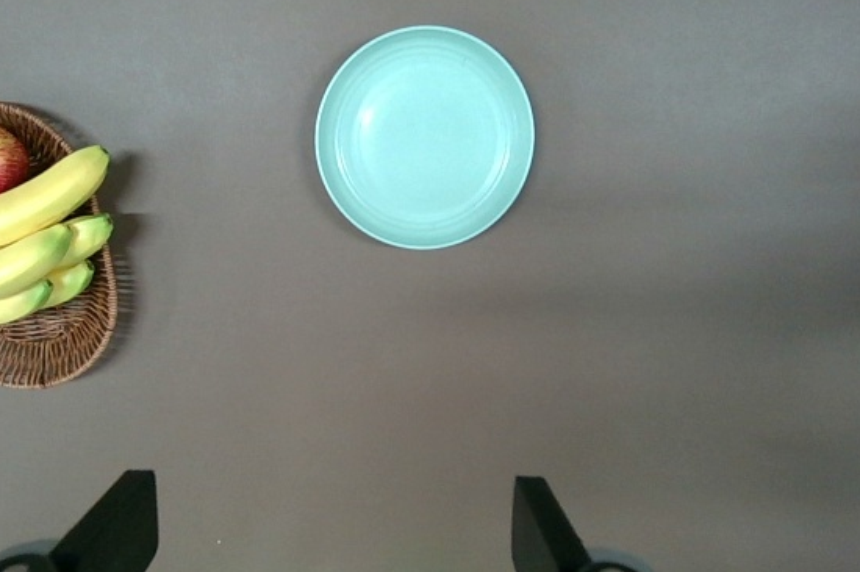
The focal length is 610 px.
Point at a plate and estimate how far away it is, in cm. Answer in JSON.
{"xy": [426, 125], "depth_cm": 56.8}
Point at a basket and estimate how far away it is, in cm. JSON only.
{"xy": [44, 349], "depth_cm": 61.4}
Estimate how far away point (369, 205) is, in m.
0.579
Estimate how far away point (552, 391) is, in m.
0.637
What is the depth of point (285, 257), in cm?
60.3
